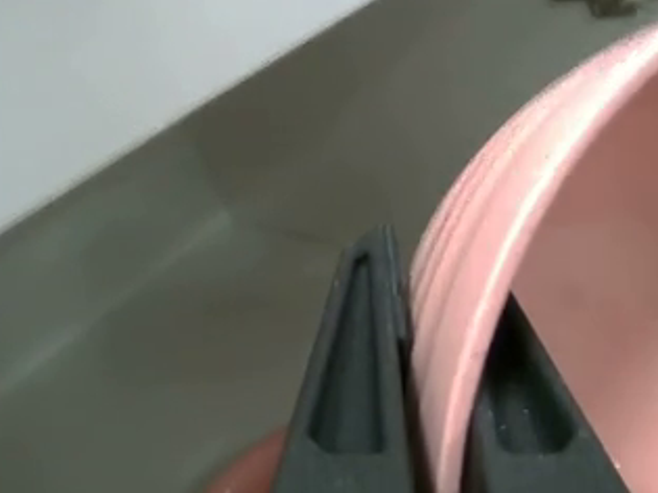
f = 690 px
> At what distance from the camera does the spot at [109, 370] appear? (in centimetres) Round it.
58 centimetres
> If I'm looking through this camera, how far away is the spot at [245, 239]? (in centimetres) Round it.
68 centimetres
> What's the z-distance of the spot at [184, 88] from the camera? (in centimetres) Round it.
14 centimetres
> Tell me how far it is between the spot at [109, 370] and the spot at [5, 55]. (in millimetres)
503 millimetres
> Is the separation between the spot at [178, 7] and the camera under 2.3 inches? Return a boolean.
False
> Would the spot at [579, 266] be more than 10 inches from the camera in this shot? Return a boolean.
False
